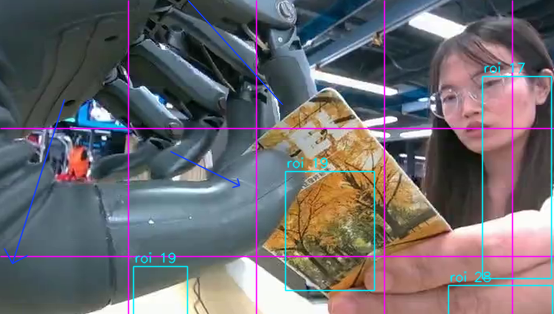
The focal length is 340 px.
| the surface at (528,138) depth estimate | 0.54 m. |
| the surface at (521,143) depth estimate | 0.54 m. |
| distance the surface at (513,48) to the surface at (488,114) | 0.10 m. |
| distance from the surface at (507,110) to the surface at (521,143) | 0.06 m. |
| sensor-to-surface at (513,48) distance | 0.51 m. |
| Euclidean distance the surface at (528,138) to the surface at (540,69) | 0.10 m. |
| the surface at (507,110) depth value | 0.52 m. |
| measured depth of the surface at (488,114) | 0.52 m. |
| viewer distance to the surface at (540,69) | 0.51 m. |
